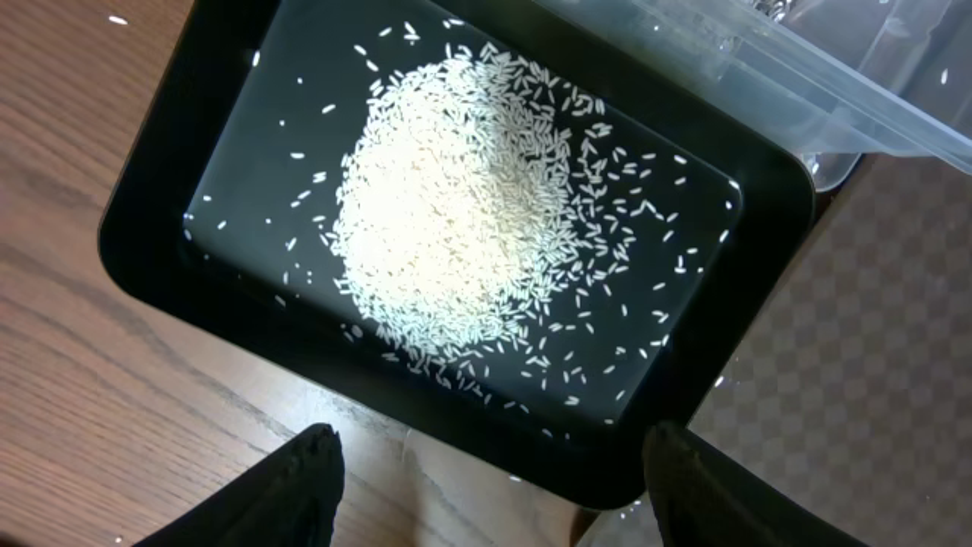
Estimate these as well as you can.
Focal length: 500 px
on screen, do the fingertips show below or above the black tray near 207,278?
Below
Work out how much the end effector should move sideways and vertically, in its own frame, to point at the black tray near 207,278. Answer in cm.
Left 14.2cm, down 3.8cm
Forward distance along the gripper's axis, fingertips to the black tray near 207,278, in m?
Around 0.150m
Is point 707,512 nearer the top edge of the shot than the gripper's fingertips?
No
